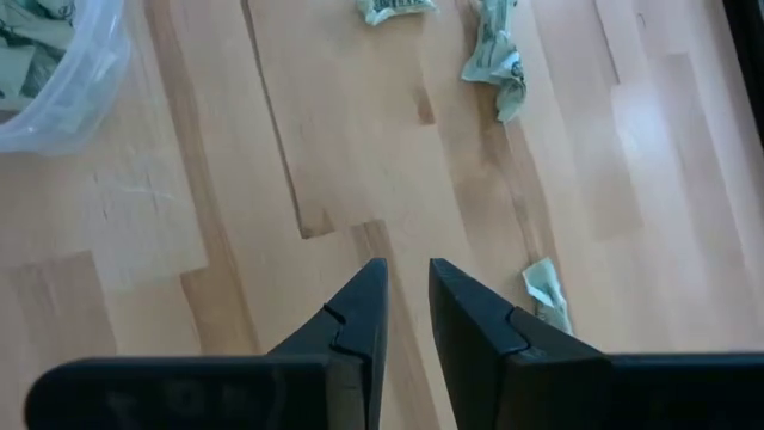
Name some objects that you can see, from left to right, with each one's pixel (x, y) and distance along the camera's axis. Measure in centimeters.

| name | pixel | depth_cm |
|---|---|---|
| crumpled green wrapper | [496, 60] | 21.8 |
| crumpled green wrapper | [542, 282] | 22.4 |

